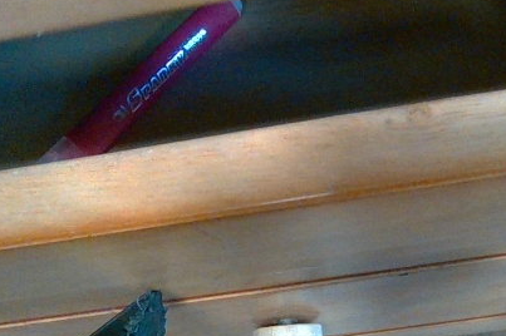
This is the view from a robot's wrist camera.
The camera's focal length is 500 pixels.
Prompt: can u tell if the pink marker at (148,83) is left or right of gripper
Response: left

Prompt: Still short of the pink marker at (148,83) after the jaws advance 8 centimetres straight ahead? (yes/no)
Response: yes

